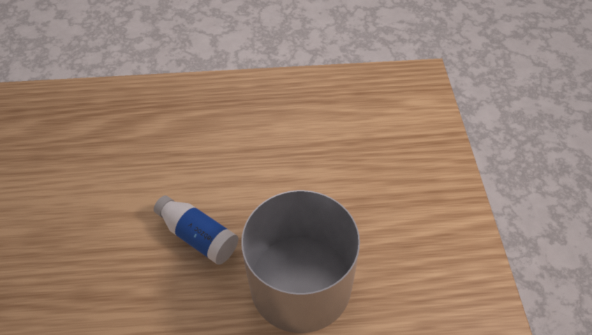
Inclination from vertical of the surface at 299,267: 90°
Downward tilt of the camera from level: 53°
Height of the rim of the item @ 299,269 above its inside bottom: 11.5 centimetres
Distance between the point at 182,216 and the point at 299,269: 17.8 centimetres
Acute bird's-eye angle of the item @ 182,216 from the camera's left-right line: 36°
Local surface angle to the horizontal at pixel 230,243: 90°
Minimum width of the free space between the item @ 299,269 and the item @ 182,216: 3.5 centimetres
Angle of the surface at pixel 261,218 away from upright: 0°
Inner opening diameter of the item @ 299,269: 13.8 centimetres
